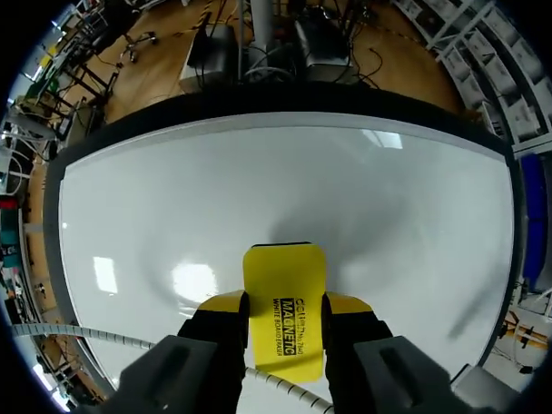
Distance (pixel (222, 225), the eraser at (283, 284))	0.09 m
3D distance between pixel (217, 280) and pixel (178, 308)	0.06 m
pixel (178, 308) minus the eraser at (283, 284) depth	0.06 m
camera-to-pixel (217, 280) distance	0.16 m
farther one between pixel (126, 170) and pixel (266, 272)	Pixel (126, 170)
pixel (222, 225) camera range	0.16 m
